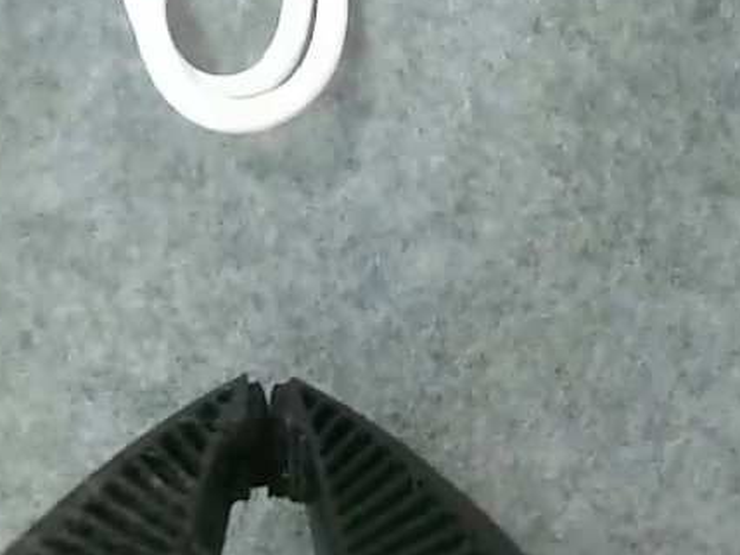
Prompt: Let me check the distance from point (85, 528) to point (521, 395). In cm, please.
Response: 7.6 centimeters

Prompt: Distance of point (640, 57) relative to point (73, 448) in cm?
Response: 12.1 centimeters

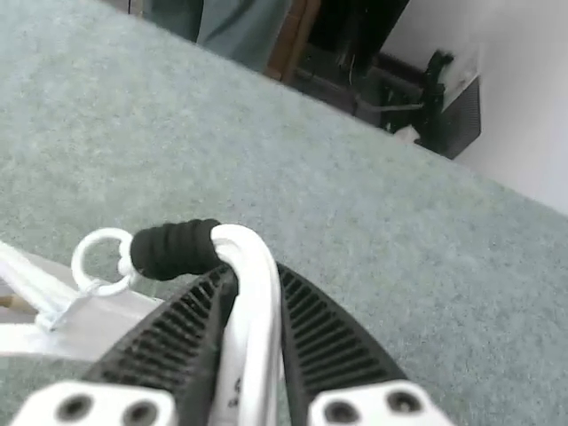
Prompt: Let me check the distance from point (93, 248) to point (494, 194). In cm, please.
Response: 48.1 centimeters

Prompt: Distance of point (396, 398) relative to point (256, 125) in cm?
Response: 42.9 centimeters

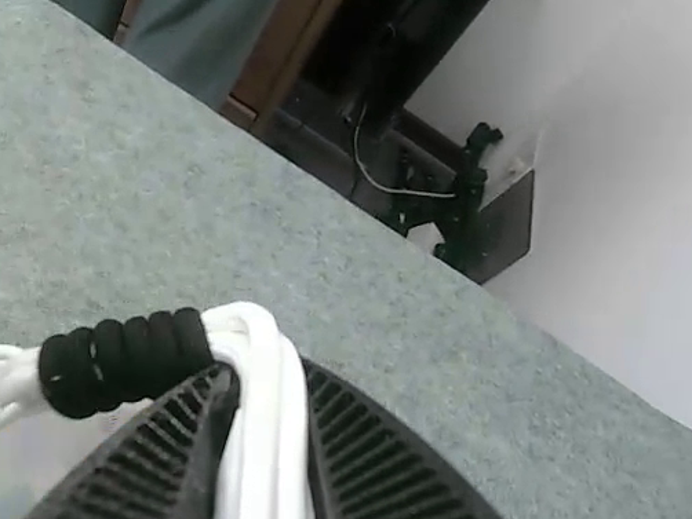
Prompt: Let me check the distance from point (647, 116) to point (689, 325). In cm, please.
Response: 53.5 centimeters

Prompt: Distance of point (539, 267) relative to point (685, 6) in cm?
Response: 60.1 centimeters

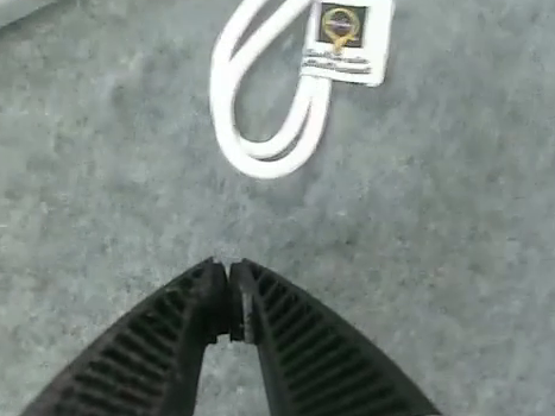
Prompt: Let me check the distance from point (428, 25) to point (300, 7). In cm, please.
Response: 4.9 centimeters

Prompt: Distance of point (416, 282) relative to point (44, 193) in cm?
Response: 12.3 centimeters

